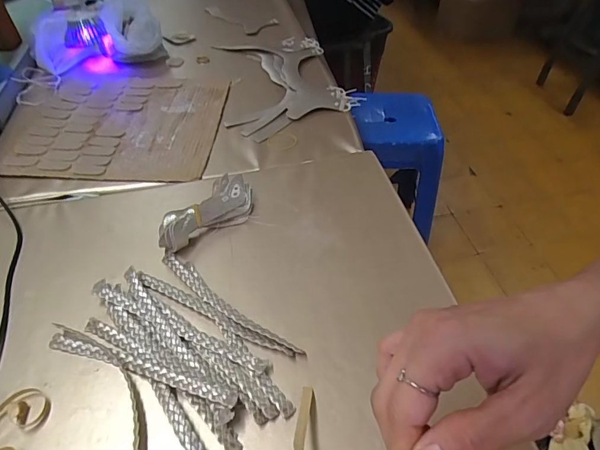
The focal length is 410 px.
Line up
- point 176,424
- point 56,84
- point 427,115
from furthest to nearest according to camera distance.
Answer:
point 427,115, point 56,84, point 176,424

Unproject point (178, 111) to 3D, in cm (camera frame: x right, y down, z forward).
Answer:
(-19.4, -18.2, 65.8)

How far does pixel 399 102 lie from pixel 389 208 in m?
0.779

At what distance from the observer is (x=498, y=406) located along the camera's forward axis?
0.177 meters

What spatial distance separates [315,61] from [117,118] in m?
0.370

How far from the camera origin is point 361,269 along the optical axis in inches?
17.31

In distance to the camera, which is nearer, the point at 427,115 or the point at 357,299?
the point at 357,299

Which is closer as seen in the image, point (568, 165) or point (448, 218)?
point (448, 218)

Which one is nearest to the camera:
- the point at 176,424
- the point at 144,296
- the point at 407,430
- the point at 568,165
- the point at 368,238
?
the point at 407,430

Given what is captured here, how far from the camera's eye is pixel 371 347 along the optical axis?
14.85 inches

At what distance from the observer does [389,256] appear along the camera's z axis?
0.448 meters

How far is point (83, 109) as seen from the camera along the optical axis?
0.654m

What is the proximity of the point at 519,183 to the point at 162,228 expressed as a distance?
1.572 m

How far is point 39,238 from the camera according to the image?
47.9 centimetres

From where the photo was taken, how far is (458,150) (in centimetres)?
168.0

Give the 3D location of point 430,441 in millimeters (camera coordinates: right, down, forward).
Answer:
(59, 97, 184)

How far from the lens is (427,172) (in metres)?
1.131

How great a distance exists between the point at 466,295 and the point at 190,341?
3.716 feet

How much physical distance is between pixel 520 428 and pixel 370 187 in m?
0.375

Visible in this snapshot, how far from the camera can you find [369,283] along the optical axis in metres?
0.425

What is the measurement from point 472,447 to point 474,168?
5.376ft

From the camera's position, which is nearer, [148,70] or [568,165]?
[148,70]

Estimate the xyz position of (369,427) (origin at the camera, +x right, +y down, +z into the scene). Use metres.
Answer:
(0.056, 0.162, 0.328)
